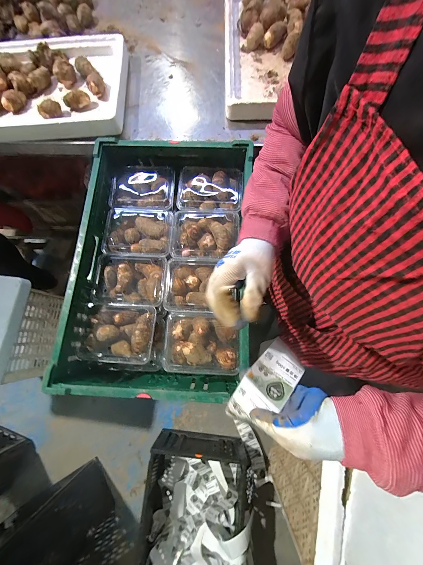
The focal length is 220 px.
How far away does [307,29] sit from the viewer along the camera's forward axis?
0.18 metres

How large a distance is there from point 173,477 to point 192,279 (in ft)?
3.50

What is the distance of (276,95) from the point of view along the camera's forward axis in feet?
1.97

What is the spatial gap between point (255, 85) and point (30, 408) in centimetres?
180.1

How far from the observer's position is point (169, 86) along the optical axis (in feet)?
2.11

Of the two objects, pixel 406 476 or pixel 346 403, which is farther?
pixel 346 403

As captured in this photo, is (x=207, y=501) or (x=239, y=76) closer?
(x=239, y=76)

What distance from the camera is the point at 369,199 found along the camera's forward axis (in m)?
0.17

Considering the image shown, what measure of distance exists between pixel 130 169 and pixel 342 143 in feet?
1.99

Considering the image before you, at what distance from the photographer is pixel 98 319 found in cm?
54.0

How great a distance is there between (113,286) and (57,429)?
1.11 metres

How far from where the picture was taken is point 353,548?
0.51 metres

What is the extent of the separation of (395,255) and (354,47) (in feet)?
0.48

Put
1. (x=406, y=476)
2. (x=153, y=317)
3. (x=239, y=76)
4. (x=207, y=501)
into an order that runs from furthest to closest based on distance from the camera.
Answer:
(x=207, y=501)
(x=239, y=76)
(x=153, y=317)
(x=406, y=476)

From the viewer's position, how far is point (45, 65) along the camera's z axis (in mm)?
634

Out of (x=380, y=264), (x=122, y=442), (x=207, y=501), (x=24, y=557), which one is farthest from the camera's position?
(x=122, y=442)

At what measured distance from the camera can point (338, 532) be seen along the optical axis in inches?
20.15

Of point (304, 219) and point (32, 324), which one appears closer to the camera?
point (304, 219)

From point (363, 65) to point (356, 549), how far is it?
865 mm

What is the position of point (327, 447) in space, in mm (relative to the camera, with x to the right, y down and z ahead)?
(122, 173, 235)

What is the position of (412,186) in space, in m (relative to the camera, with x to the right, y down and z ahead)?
(0.125, -0.060, 0.139)

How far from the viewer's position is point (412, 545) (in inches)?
20.50

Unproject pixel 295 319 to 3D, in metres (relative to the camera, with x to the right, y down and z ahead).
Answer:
(0.166, 0.074, 0.443)
